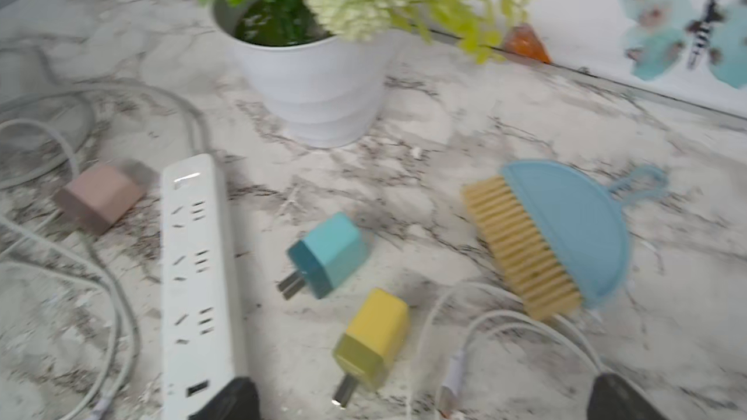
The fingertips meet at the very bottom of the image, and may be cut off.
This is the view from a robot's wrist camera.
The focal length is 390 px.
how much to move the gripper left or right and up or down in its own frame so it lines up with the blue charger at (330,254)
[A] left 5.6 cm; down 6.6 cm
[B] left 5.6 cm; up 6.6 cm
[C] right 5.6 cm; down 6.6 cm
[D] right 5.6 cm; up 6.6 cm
[A]
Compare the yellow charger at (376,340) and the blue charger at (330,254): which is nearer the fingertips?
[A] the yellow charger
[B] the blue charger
[A]
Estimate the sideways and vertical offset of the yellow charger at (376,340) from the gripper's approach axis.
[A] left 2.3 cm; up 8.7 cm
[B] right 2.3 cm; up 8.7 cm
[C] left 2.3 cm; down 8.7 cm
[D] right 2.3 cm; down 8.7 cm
[C]
